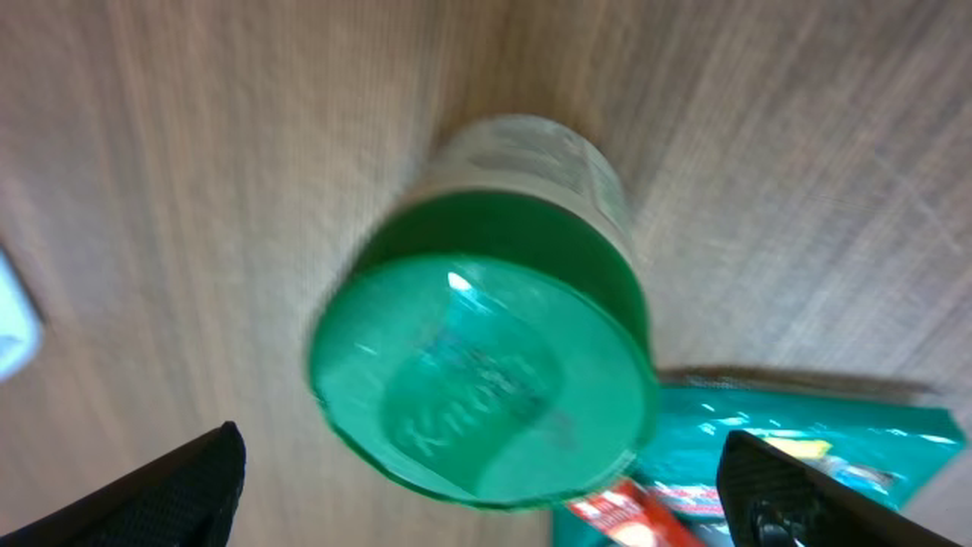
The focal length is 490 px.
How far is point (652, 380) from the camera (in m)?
0.083
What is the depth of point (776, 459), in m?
0.077
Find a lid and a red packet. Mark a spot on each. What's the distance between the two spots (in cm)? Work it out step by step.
Lid: pixel (483, 385), depth ≈ 8.6 cm
Red packet: pixel (623, 511), depth ≈ 19.4 cm
Gap across the image ≈ 9.4 cm
Depth gap = 19.4 − 8.6 = 10.8 cm
Straight-line distance = √(gap across the image² + depth gap²) = √(9.4² + 10.8²) = 14.3 cm
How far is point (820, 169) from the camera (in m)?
0.139
